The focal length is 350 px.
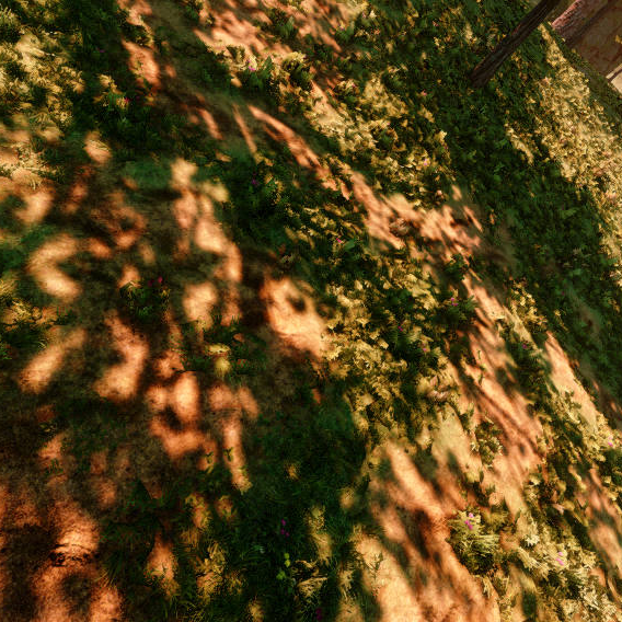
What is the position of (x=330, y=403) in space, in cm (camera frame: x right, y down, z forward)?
(25, 117, 450)

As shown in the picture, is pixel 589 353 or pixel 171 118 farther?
pixel 589 353

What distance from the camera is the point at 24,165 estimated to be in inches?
155

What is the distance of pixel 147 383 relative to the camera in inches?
142

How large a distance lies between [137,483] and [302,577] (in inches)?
71.8

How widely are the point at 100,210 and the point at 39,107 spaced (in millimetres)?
1638

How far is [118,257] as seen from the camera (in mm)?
4030

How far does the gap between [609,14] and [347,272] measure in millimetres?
33906

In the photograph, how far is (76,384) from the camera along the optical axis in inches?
131

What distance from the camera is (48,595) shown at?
2.70 meters

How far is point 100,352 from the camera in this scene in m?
3.53

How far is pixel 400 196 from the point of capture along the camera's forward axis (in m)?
7.81

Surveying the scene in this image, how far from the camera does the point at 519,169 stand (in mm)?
10850

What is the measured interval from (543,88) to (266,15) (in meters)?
12.9

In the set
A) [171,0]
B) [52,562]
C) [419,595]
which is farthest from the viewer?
[171,0]

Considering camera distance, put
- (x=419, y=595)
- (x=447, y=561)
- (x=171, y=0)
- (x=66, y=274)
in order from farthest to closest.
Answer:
(x=171, y=0) > (x=447, y=561) > (x=419, y=595) > (x=66, y=274)

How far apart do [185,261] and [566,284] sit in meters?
11.0

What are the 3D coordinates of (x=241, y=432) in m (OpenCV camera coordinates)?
(-0.74, 1.29, 3.83)

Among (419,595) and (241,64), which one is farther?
(241,64)

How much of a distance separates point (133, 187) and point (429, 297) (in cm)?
510

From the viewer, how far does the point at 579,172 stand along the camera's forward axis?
12510 mm

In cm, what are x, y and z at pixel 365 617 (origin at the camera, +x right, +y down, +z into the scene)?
(55, 304, 361)

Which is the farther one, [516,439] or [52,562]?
[516,439]
